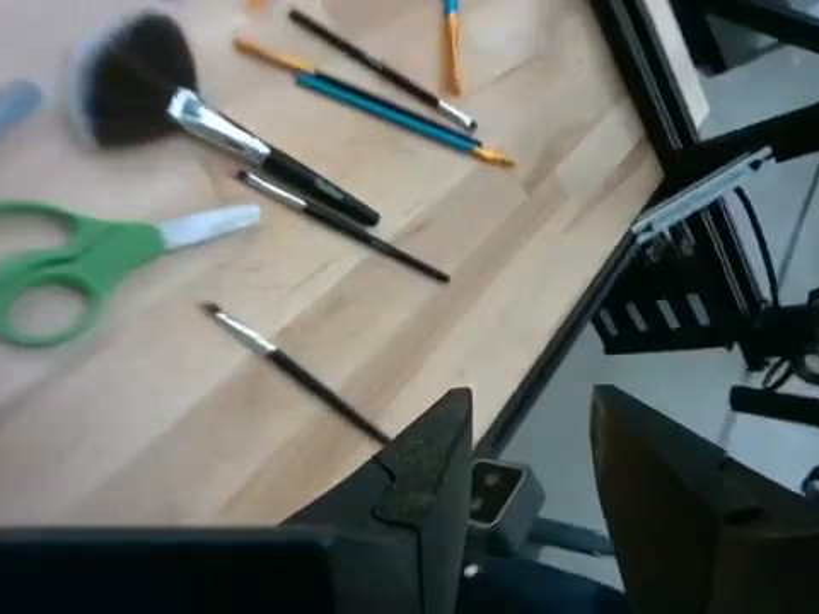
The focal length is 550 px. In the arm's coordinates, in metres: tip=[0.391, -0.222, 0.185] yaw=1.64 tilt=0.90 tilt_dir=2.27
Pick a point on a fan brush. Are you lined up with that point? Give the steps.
Fan brush: pixel (145, 77)
Spot straight below the gripper: (197, 396)
Gap right in the image ≈ -0.030 m
Gap up in the image ≈ 0.141 m
Image right, in the arm's axes = (cos(yaw), sin(yaw)) = (cos(1.64), sin(1.64)) = (-0.069, 0.998)
Image up, in the arm's axes = (-sin(yaw), cos(yaw)) = (-0.998, -0.069)
Move = gap right × image right + gap up × image up = -0.030 × (-0.069, 0.998) + 0.141 × (-0.998, -0.069) = (-0.139, -0.040) m
Goal = tip + move = (0.391, -0.222) + (-0.139, -0.040) = (0.252, -0.262) m
Length of the move = √((-0.139)² + (-0.040)²) = 0.145 m
Lined up (within 0.02 m)? 0.145 ≥ 0.02, so no
